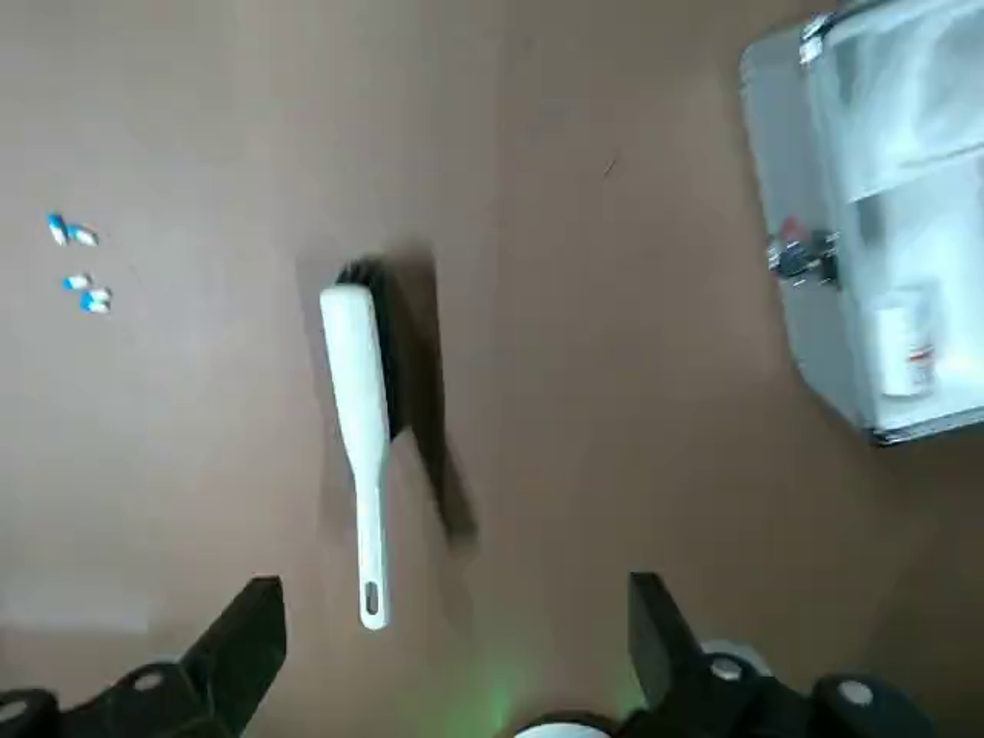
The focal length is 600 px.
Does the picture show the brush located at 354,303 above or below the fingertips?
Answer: above
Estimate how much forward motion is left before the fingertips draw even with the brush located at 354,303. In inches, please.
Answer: ~10.8 in
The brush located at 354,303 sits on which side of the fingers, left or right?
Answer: left
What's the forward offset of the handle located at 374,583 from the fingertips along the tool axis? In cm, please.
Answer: ~29.6 cm
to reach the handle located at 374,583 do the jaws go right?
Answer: nope
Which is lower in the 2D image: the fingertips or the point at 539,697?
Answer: the point at 539,697
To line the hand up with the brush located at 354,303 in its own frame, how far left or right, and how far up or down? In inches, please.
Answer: left by 3.6 in and up by 2.8 in
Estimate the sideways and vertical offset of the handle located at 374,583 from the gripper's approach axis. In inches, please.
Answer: left by 3.4 in and down by 5.8 in
